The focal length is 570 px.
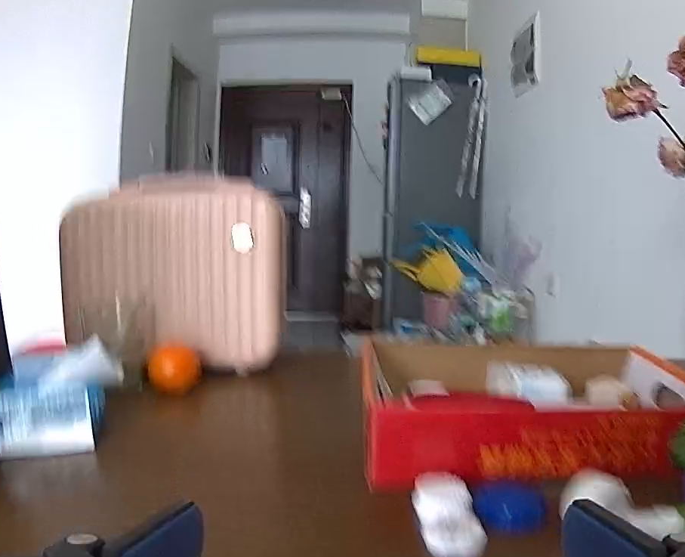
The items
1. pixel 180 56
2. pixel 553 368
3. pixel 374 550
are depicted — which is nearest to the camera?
pixel 374 550

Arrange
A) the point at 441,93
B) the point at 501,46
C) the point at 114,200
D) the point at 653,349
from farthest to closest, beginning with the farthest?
the point at 441,93, the point at 501,46, the point at 653,349, the point at 114,200

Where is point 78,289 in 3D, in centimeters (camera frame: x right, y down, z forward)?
(-34.8, 0.5, 68.7)

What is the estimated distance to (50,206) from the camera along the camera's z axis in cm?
275.3

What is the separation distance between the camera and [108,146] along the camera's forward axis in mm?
2736

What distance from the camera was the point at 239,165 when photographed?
4.988 m

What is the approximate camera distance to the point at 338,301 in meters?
5.109

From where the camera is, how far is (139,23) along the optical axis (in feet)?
9.262

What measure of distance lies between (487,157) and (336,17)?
2.250 meters

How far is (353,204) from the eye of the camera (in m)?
5.016

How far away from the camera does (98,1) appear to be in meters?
2.641

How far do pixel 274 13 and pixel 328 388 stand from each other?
4533 millimetres

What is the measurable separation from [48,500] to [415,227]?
2.859 metres

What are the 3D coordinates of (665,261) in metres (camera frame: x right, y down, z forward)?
(0.821, -0.068, 1.280)

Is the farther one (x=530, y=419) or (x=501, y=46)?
(x=501, y=46)

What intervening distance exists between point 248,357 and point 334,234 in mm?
4360

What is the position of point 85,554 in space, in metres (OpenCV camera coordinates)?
(-0.046, 0.046, 0.082)

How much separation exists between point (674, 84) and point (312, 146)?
3981mm

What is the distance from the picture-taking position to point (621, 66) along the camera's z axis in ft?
4.879

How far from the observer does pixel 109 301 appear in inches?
26.79

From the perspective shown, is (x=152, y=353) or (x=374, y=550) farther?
(x=152, y=353)

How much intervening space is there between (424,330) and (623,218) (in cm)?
165.6

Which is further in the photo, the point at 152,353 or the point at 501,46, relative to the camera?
the point at 501,46
